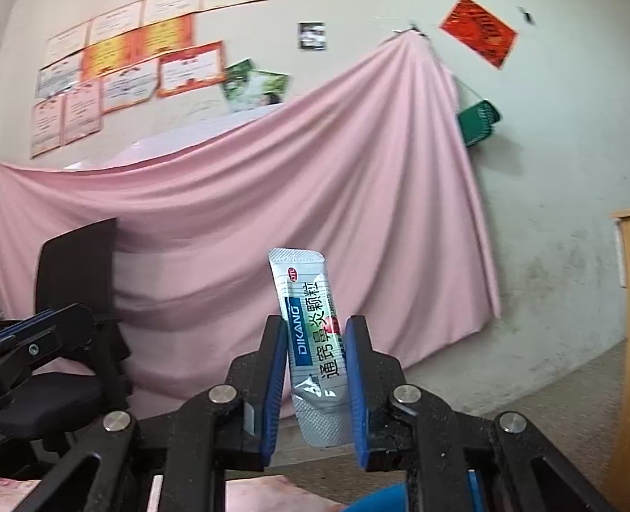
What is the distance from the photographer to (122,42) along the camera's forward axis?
3.714 ft

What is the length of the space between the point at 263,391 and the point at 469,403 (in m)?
1.37

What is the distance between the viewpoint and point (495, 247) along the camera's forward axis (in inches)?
47.05

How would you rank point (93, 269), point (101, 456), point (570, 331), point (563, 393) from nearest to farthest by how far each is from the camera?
1. point (101, 456)
2. point (93, 269)
3. point (563, 393)
4. point (570, 331)

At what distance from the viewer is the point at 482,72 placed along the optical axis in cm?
121.5

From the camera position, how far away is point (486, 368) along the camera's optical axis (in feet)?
3.88

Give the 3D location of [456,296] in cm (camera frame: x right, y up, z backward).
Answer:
(47.7, -14.0, -110.4)

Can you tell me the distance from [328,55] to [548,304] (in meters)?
1.34

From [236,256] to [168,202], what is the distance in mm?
288

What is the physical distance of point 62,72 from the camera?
111.2 centimetres

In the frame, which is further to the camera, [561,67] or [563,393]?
[561,67]

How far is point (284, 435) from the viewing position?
114.2cm

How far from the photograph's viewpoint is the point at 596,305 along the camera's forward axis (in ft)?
4.00

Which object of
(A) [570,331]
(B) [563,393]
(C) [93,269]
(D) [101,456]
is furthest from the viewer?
(A) [570,331]

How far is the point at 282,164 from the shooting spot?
43.47 inches

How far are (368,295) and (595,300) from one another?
1.14 m

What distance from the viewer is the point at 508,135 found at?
1212 mm

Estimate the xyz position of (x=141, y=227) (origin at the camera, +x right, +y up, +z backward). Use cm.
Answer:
(-57.8, 9.0, -105.9)

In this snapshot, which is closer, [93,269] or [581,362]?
[93,269]

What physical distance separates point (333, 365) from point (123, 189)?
118.2 centimetres

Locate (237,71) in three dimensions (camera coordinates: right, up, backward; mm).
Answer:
(-290, 692, -1157)

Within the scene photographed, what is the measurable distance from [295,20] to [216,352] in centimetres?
129.3
